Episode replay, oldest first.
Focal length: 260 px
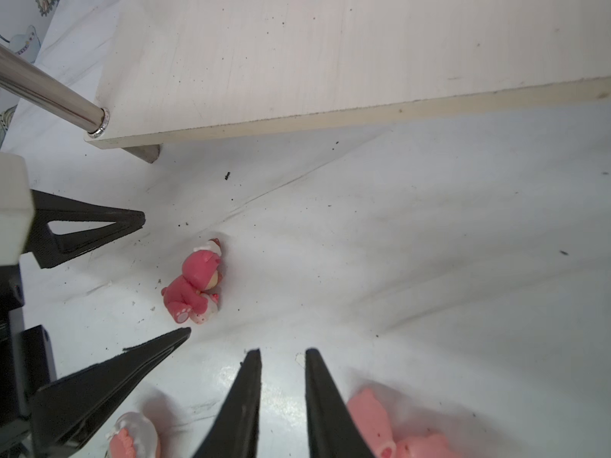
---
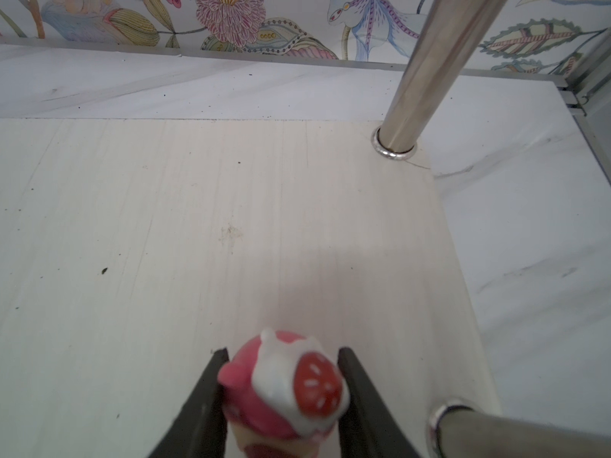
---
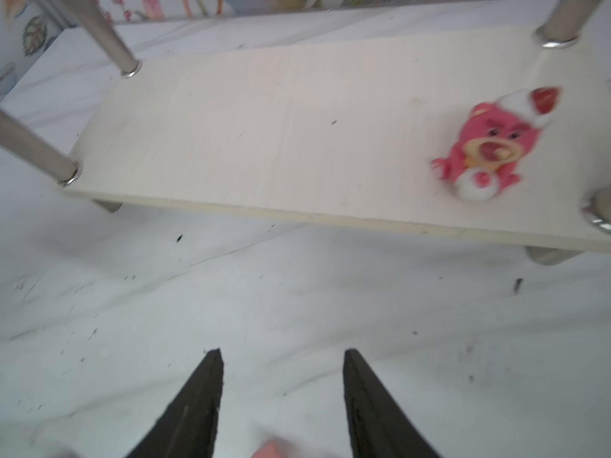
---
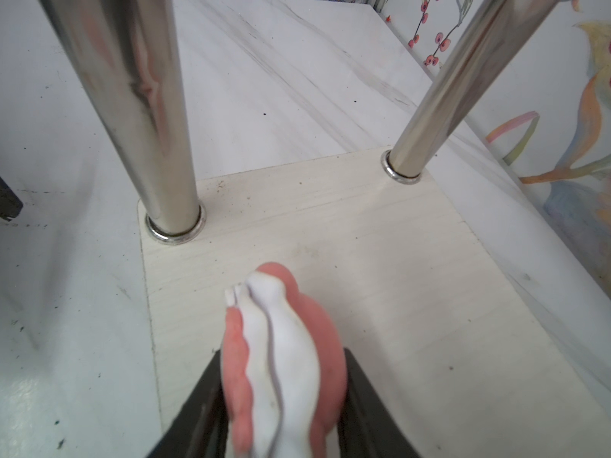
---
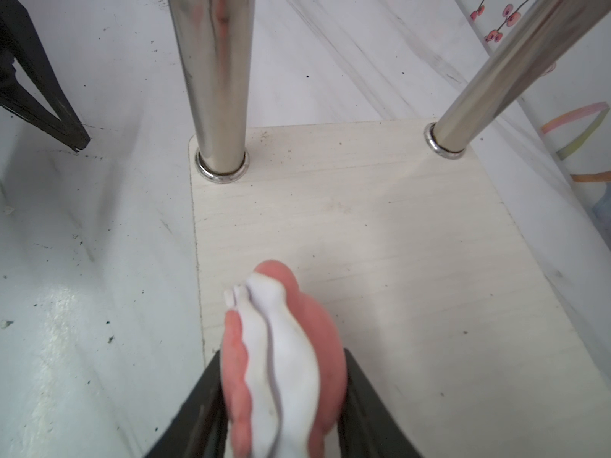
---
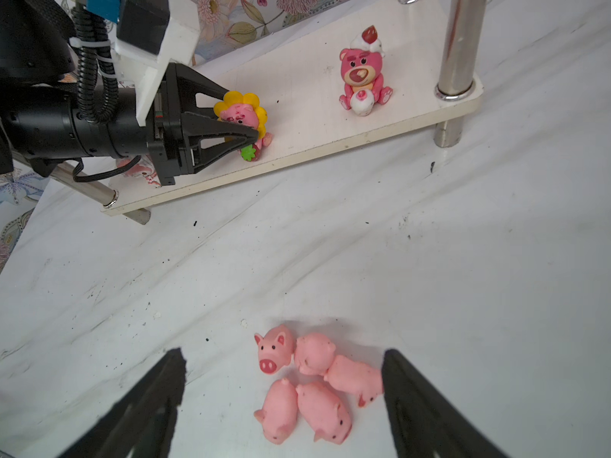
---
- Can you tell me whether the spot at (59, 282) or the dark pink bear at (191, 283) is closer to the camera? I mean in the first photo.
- The dark pink bear at (191, 283).
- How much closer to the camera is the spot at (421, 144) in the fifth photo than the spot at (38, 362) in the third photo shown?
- 6 cm.
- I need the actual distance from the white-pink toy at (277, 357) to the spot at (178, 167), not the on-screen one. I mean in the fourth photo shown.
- ~7 cm.
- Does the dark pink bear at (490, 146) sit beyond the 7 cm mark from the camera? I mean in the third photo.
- Yes.
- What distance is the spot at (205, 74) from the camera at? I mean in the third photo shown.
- ~29 cm.
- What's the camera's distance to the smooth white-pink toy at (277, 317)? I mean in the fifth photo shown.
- ~7 cm.
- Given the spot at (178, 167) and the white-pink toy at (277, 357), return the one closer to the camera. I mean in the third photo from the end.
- The white-pink toy at (277, 357).
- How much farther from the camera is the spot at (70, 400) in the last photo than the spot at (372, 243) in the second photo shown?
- 17 cm.
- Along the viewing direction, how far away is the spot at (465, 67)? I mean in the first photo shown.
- ~14 cm.
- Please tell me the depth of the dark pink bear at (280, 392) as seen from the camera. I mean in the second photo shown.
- ~6 cm.
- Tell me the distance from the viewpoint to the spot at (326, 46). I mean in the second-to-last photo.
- ~31 cm.
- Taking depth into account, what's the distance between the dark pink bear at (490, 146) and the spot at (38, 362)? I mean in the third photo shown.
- ~44 cm.
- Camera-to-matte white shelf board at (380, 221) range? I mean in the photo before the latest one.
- ~16 cm.
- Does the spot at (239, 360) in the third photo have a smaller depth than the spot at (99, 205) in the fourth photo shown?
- No.
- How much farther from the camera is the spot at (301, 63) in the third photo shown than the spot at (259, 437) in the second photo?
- 20 cm.
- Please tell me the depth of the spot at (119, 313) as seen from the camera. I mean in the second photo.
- ~13 cm.
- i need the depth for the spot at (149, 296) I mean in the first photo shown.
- ~25 cm.
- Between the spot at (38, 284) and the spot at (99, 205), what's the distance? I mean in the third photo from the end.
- ~6 cm.
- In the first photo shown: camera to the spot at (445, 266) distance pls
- ~18 cm.
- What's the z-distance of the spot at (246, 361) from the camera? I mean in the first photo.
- ~9 cm.
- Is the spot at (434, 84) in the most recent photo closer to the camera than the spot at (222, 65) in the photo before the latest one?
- No.
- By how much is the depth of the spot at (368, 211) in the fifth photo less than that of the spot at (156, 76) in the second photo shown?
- 14 cm.
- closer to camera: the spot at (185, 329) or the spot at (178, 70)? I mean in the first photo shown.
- The spot at (185, 329).
